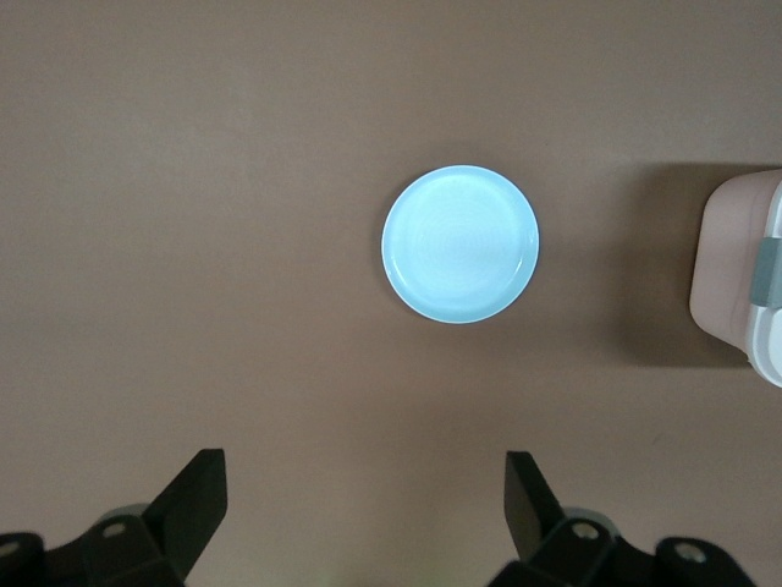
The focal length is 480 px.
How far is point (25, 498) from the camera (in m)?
0.622
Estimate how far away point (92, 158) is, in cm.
54.0
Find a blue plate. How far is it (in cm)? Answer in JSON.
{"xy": [460, 232], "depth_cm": 57.1}
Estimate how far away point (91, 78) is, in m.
0.523
